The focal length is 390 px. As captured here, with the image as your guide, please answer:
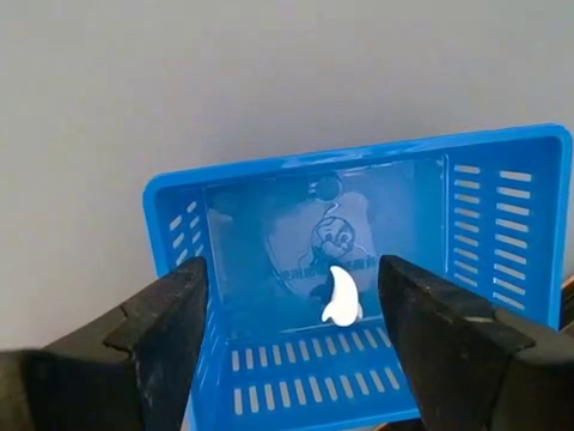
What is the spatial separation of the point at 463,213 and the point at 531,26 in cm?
9.2

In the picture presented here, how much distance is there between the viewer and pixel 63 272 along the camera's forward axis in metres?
0.181

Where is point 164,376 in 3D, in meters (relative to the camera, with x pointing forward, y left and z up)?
(0.069, 0.022, -0.029)

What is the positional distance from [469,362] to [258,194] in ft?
0.430

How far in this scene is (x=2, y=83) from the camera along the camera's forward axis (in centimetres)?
15.9

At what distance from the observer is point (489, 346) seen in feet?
0.216

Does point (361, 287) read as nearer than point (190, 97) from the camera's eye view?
No

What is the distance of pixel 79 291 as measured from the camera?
0.185 meters

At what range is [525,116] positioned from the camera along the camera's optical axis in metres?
0.202

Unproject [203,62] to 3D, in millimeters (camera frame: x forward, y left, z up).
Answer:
(171, 38, 68)

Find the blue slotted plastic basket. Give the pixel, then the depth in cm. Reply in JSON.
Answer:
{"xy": [498, 205], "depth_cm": 17.7}

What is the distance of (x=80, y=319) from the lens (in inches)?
7.41

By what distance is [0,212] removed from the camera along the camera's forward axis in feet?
0.559

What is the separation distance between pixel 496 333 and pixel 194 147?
0.478ft

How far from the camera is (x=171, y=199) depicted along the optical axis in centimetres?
14.0

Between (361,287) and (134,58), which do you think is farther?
(361,287)

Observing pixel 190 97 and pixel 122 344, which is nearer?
pixel 122 344

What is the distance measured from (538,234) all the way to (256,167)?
116 mm
